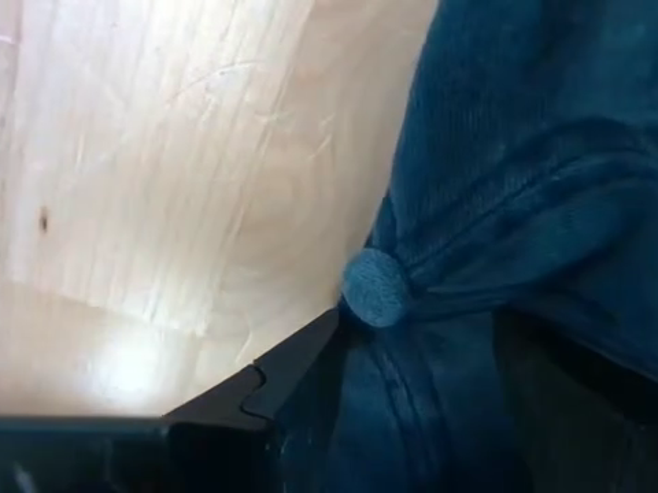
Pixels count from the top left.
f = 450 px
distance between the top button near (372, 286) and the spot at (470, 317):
0.024 m.
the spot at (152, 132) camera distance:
0.091 m.
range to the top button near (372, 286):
0.099 m.
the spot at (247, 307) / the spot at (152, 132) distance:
0.044 m.
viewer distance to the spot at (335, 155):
0.093 m.
